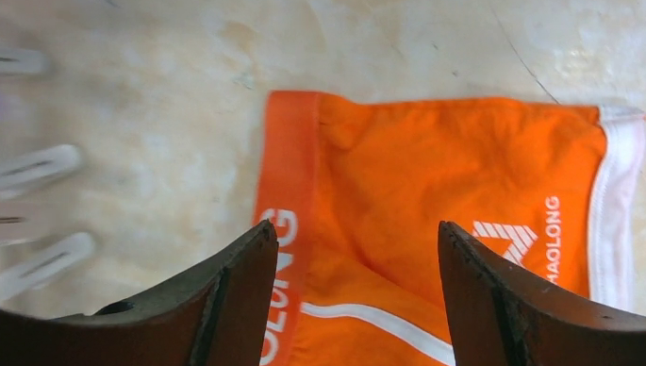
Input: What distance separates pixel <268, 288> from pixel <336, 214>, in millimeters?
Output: around 81 mm
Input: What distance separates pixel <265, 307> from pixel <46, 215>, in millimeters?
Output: around 201 mm
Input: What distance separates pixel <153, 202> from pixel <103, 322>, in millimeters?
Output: around 193 mm
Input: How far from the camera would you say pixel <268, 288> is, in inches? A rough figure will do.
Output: around 5 in
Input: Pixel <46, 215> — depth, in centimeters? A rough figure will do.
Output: around 26 cm
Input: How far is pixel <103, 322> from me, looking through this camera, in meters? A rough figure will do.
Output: around 0.06 m
